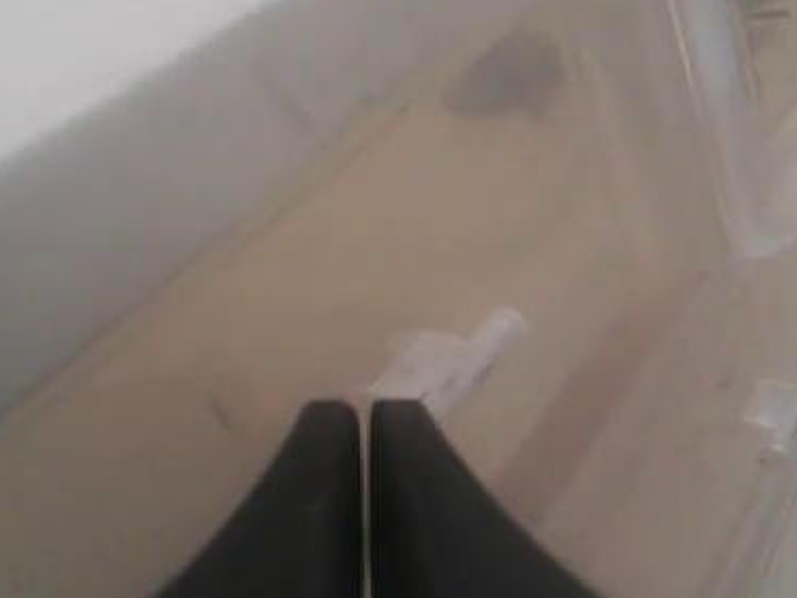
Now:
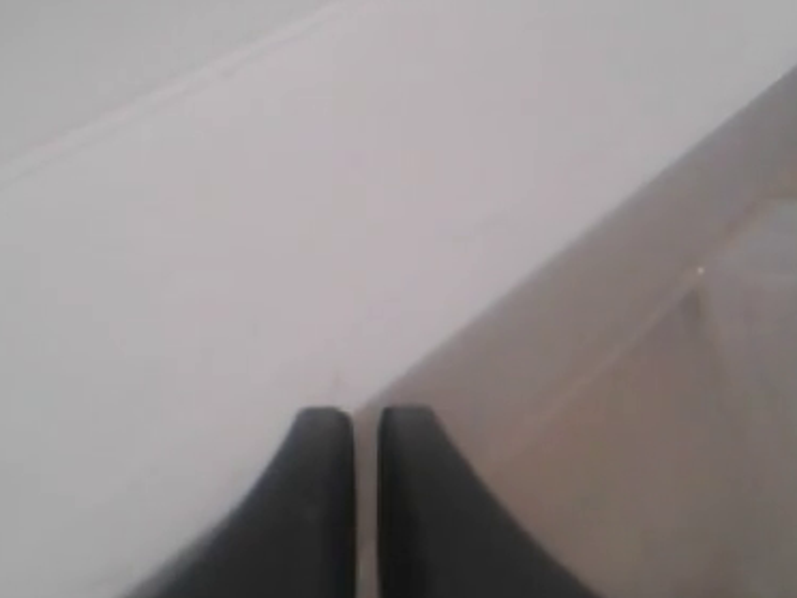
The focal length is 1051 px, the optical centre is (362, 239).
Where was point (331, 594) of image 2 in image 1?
on the gripper
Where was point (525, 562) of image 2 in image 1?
on the gripper
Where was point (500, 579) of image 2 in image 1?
on the gripper
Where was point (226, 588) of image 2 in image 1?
on the gripper
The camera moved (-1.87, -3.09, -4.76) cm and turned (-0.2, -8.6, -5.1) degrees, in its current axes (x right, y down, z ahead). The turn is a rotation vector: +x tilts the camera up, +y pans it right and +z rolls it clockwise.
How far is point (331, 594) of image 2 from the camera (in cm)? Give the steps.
Same point in image 1: it moves with the camera, so can't triangulate
Estimated depth ≈ 7.9 cm
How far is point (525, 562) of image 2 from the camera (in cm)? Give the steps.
Same point in image 1: it moves with the camera, so can't triangulate
Estimated depth ≈ 8.1 cm
